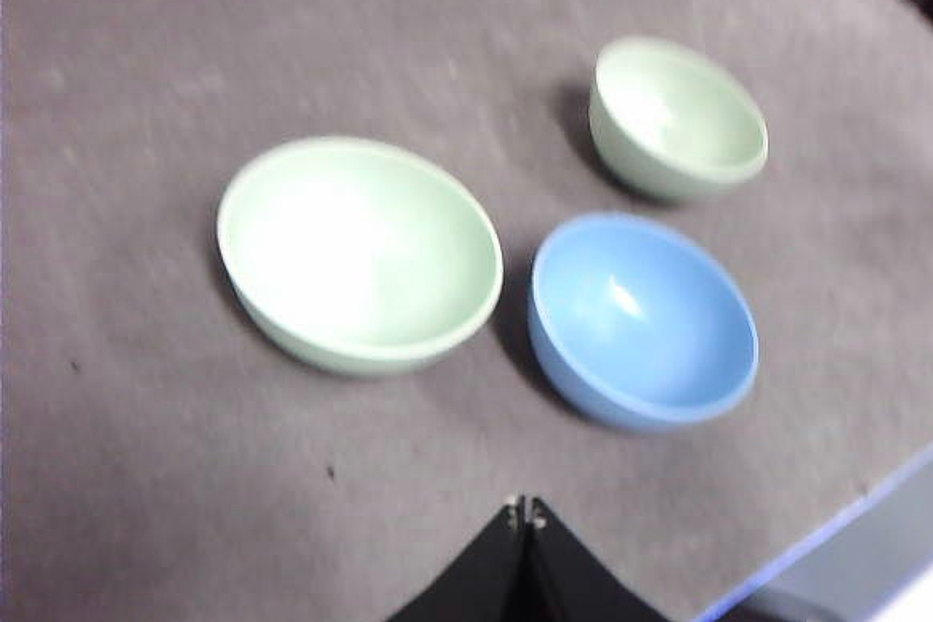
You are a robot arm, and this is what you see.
The blue bowl @ (643, 319) sits toward which compass direction, east or west, if this photo was taken with the camera level and looking south?
a) west
b) east
a

After a quarter turn to the left, which edge would the blue bowl @ (643, 319) be closer to, the bottom or top?
a) bottom
b) top
b

